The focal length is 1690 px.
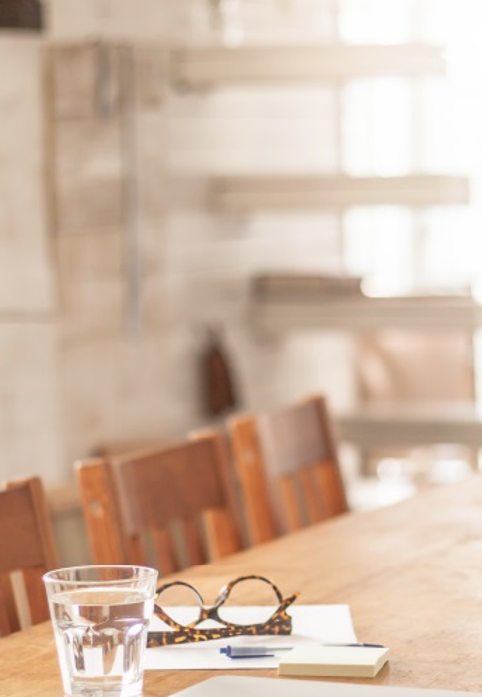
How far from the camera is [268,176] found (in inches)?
211

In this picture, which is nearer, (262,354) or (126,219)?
(126,219)

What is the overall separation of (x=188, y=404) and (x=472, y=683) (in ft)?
12.5

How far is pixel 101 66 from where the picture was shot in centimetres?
452

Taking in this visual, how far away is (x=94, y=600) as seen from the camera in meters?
1.47

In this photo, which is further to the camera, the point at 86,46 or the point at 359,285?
the point at 359,285

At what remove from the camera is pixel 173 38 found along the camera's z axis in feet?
17.5

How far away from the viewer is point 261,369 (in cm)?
567

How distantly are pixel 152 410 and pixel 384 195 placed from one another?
95 cm

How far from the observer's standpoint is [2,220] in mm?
4139

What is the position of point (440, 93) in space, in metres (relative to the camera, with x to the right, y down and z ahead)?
(0.80, -1.02, 6.89)

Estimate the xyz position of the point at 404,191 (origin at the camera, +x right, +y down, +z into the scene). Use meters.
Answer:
(0.48, -0.47, 5.09)

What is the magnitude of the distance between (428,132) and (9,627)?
17.0 feet

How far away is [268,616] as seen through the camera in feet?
5.80

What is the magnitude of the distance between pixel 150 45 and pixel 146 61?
0.05 metres

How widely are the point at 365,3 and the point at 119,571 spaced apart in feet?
16.7

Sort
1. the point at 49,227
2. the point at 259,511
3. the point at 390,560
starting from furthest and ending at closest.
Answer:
the point at 49,227, the point at 259,511, the point at 390,560

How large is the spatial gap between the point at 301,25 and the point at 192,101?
2.72 feet

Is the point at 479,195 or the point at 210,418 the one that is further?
the point at 479,195

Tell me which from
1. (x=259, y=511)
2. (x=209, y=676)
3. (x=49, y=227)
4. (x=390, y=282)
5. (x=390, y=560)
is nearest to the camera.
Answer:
(x=209, y=676)

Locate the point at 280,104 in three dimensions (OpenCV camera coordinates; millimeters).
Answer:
(137, -840, 5905)

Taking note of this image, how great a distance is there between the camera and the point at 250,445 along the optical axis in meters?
2.76

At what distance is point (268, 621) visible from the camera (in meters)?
1.70
